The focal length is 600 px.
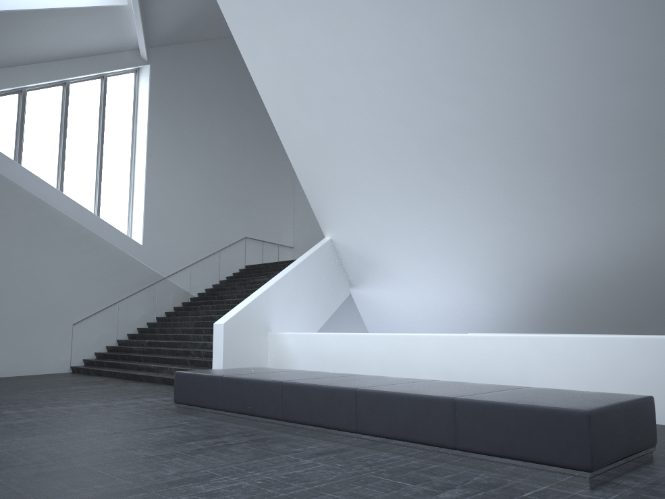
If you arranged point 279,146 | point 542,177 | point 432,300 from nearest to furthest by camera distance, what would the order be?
point 542,177
point 432,300
point 279,146

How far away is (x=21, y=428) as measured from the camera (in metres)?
6.97

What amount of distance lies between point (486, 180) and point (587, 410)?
7180 mm

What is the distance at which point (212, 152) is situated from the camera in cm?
2161

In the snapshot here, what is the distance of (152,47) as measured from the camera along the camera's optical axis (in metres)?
19.3

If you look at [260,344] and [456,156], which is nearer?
[456,156]

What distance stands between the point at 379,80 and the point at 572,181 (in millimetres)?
3792

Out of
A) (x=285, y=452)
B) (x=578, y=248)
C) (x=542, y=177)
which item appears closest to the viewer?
(x=285, y=452)

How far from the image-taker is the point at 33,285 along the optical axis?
15135 millimetres

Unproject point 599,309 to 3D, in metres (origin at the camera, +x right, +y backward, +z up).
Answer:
(5.30, -11.92, -1.19)

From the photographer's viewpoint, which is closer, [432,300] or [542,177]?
[542,177]

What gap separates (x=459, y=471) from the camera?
16.2 feet

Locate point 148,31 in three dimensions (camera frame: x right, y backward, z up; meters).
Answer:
(-5.58, -18.16, 6.63)

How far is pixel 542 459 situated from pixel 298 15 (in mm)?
8892

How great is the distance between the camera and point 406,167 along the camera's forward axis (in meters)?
12.3

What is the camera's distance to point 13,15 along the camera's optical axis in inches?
524

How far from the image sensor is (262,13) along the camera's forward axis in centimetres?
1147

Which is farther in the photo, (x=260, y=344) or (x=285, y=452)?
(x=260, y=344)

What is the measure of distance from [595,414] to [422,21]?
680 centimetres

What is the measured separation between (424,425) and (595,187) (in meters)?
6.04

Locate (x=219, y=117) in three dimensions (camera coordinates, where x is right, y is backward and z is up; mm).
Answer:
(-4187, -22066, 4883)

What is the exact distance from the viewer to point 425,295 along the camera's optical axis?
1595 cm

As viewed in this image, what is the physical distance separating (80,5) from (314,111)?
6902mm
